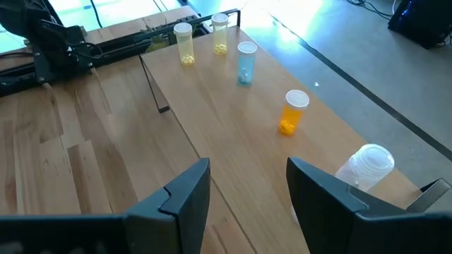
After the wrist spins the camera half a turn around its viewing axis, where would the amber-orange medicine bottle @ (297, 98) be relative to the yellow pill bottle @ (182, 28): left or right? Format: JSON

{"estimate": "left"}

Does a rightward nudge carry the amber-orange medicine bottle @ (297, 98) away from the centre or toward the centre of the image? Format: JSON

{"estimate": "away from the centre"}

